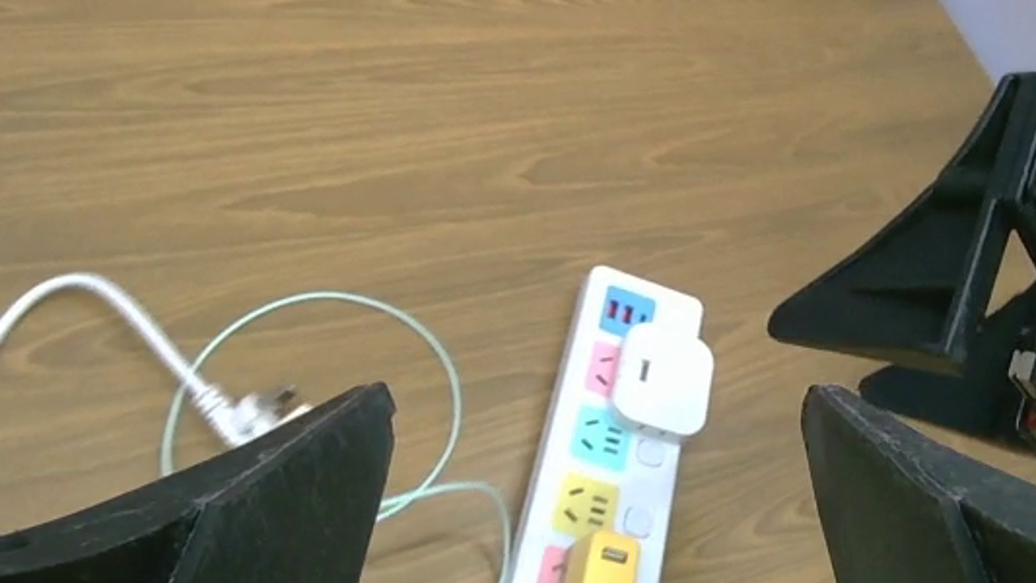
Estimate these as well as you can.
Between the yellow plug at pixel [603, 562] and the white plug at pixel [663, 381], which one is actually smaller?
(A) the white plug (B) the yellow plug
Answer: (B) the yellow plug
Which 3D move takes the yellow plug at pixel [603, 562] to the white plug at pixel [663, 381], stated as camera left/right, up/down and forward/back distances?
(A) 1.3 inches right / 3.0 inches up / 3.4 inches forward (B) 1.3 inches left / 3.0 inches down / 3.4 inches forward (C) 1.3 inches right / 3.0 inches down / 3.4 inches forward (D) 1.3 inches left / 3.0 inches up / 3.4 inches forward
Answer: (A) 1.3 inches right / 3.0 inches up / 3.4 inches forward
